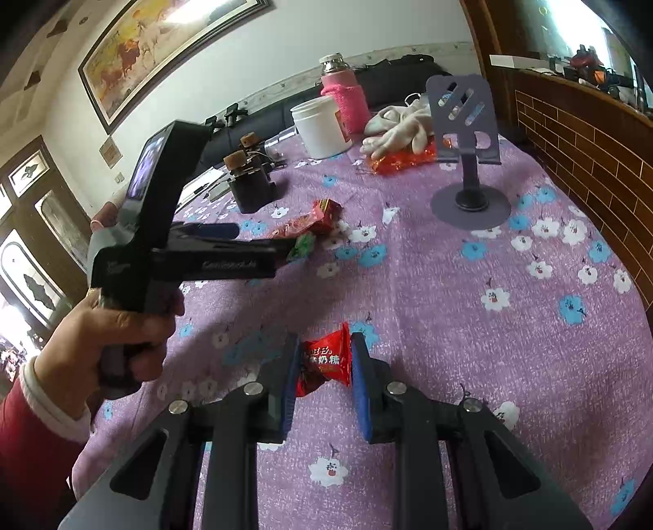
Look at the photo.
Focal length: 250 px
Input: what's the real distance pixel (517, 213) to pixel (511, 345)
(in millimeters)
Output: Straight line: 132 millimeters.
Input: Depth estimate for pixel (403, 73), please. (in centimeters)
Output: Its depth is about 101.4 centimeters.
